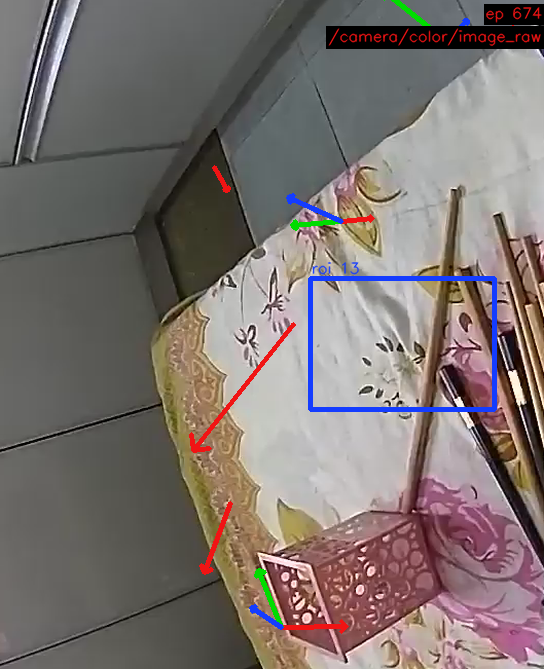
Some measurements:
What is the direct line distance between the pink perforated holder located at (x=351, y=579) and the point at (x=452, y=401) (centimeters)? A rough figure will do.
14
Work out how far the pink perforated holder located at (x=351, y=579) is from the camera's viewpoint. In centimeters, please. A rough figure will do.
40
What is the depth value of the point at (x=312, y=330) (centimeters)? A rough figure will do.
50
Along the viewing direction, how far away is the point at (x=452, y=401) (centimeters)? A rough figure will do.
38
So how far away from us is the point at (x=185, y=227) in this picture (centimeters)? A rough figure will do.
141
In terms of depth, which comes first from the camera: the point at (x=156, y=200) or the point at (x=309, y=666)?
point at (x=309, y=666)
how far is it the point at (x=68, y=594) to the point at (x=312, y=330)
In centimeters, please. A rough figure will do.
96
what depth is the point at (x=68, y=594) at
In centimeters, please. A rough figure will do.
116
